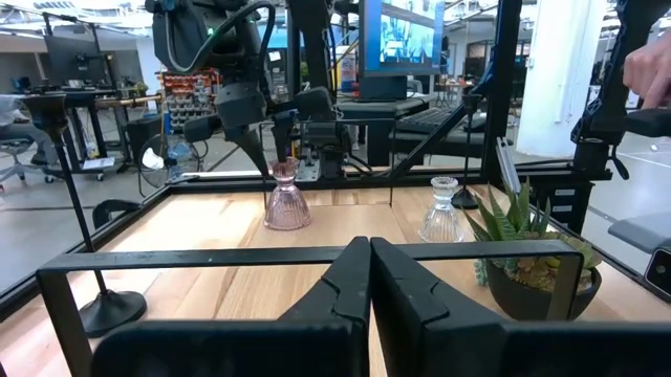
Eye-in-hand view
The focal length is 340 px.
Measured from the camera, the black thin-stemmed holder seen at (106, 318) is 34.0cm away.
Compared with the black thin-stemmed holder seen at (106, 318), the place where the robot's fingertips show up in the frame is higher.
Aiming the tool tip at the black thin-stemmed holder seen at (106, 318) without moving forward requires 24.6cm to the left and 18.2cm down.
